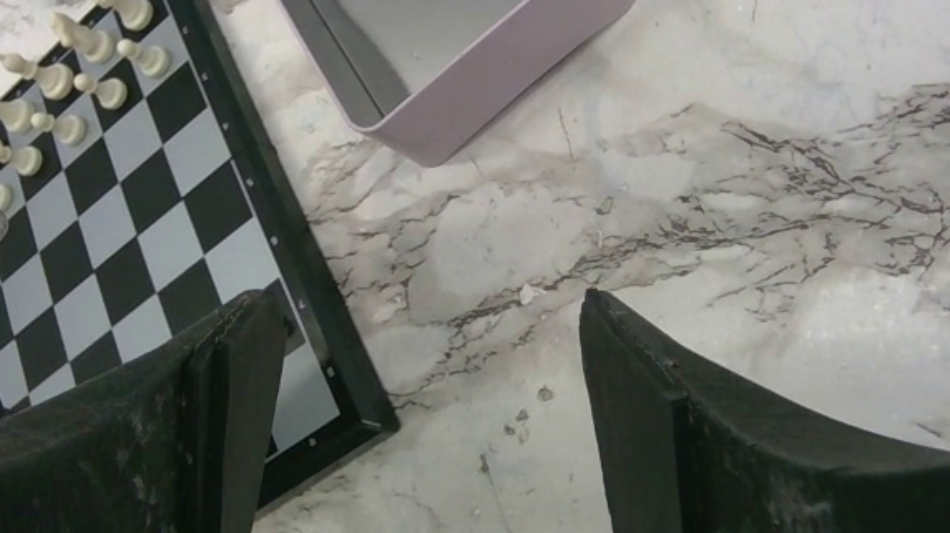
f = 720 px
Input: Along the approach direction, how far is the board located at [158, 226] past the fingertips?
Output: About 133 millimetres.
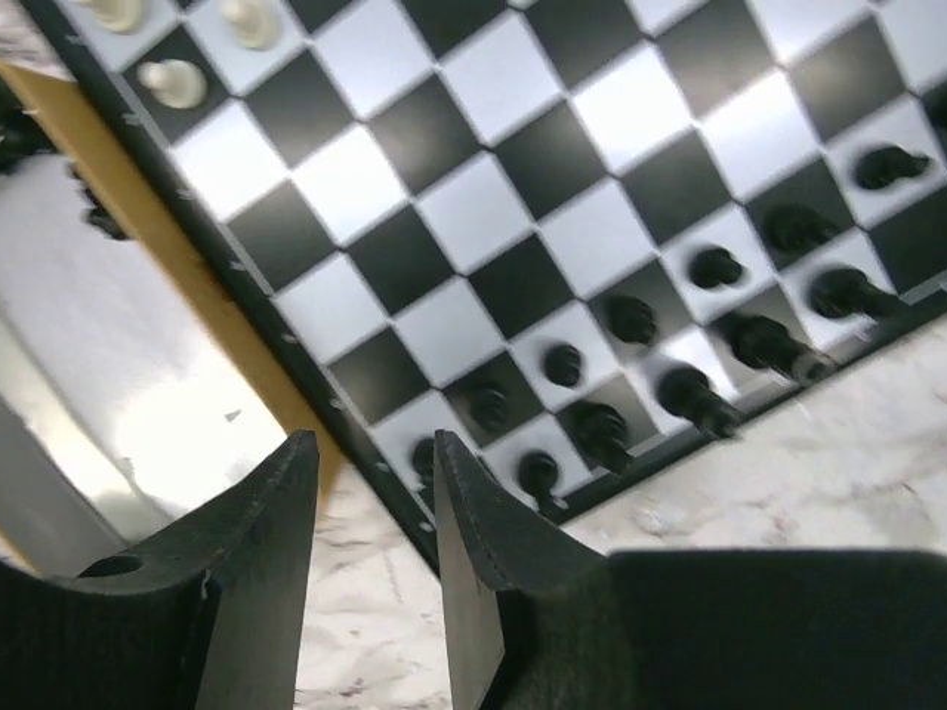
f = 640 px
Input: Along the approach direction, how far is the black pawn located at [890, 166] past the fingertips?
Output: About 105 millimetres.
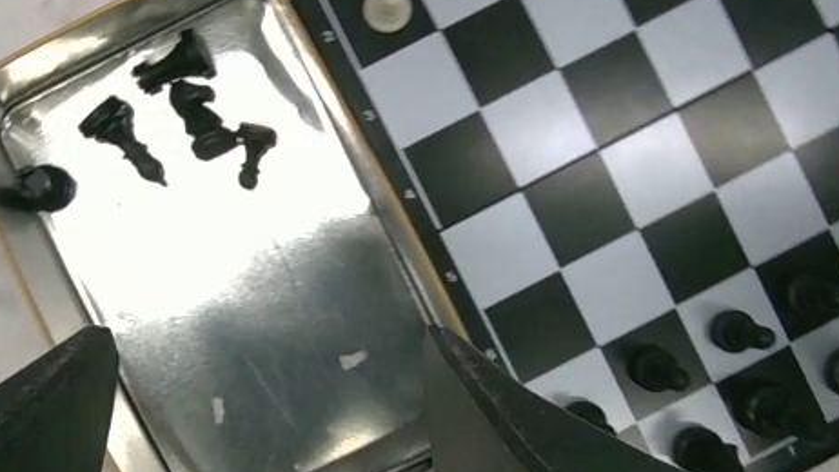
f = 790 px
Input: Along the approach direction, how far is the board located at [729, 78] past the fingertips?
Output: About 144 millimetres.
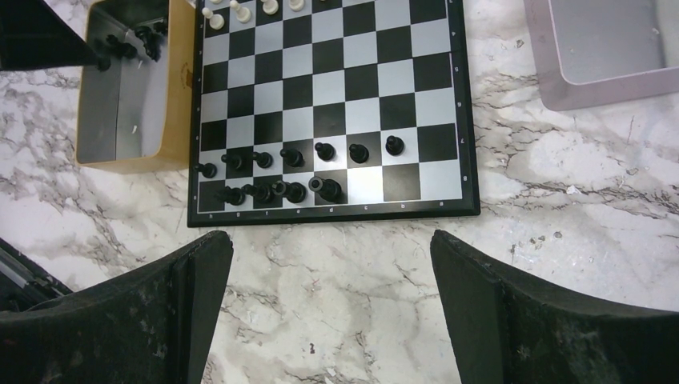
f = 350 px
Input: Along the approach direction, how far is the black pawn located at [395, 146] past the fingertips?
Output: About 139 millimetres.
